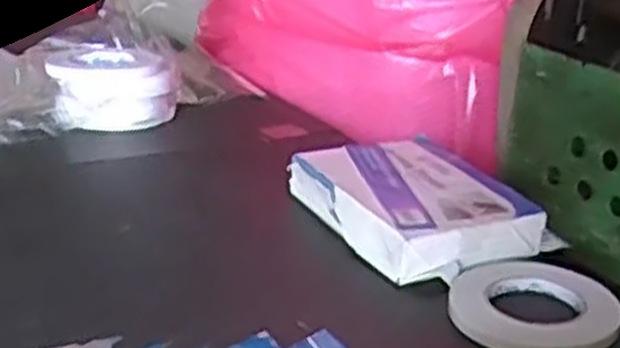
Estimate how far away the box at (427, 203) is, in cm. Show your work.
Edges: (287, 167), (565, 245)
Real size ≈ 27.0 cm
Apparent size = sqrt((565 - 287)^2 + (245 - 167)^2) = 289 px
Focal length ≈ 910 px
Depth = focal length * real size / apparent size = 910 * 27.0 / 289 = 85.0 cm
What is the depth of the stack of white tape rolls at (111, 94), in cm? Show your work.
Edges: (47, 74), (178, 74)
Real size ≈ 15.7 cm
Apparent size = 178 - 47 = 131 px
Depth = focal length * real size / apparent size = 910 * 15.7 / 131 = 109.1 cm
